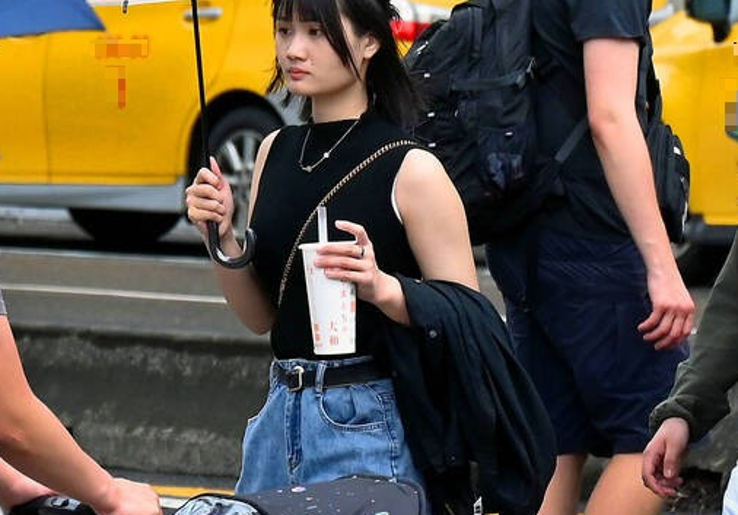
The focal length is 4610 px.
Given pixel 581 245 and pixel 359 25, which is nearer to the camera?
pixel 359 25

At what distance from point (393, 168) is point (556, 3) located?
5.72 ft

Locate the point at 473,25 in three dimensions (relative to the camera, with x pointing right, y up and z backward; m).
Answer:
(0.22, 0.48, -9.63)

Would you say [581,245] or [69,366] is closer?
[581,245]

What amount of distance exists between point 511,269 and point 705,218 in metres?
10.7

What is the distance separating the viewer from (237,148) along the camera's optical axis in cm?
2335

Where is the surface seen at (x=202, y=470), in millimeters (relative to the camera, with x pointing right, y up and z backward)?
(-538, -686, -14853)

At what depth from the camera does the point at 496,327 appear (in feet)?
25.5

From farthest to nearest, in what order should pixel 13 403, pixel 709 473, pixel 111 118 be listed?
pixel 111 118, pixel 709 473, pixel 13 403

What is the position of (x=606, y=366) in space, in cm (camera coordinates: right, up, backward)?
(49, -23, -950)

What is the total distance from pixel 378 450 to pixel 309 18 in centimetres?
85

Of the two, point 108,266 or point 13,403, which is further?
point 108,266

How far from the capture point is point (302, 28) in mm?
8097

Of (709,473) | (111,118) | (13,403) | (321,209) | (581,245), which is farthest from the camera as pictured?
(111,118)

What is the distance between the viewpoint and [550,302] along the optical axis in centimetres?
961

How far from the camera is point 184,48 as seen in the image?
23.2 m

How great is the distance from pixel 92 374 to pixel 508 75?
234 inches

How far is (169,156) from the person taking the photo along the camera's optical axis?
77.5 feet

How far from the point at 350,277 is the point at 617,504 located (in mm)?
2152

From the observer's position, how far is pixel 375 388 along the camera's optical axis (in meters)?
7.78

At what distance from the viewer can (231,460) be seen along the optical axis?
1476cm

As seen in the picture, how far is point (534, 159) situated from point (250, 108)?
13.7 meters

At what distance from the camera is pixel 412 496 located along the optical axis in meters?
6.47
